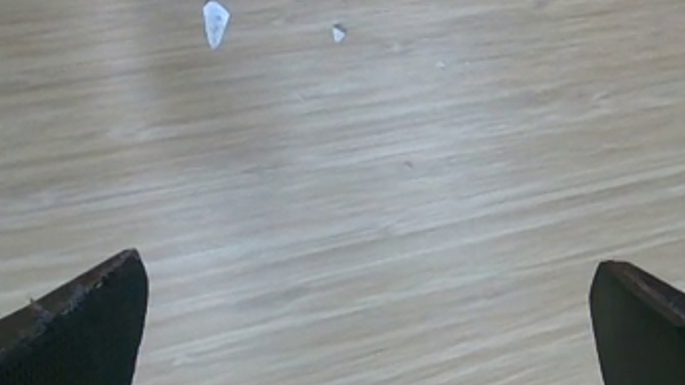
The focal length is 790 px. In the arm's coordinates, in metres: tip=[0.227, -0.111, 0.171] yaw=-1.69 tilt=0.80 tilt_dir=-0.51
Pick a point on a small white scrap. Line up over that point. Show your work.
Small white scrap: pixel (214, 13)
Spot straight below the gripper: (225, 162)
Error right in the picture ≈ -0.003 m
Error up in the picture ≈ 0.055 m
Picture right, in the arm's axes = (cos(yaw), sin(yaw)) = (cos(-1.69), sin(-1.69)) = (-0.119, -0.993)
Picture up, in the arm's axes = (-sin(yaw), cos(yaw)) = (0.993, -0.119)
Move = error right × picture right + error up × picture up = -0.003 × (-0.119, -0.993) + 0.055 × (0.993, -0.119) = (0.055, -0.004) m
New position = tip + move = (0.227, -0.111) + (0.055, -0.004) = (0.282, -0.115) m
Length of the move = √(0.055² + (-0.004)²) = 0.055 m
Lined up to begin with (within 0.02 m)? 0.055 ≥ 0.02, so no
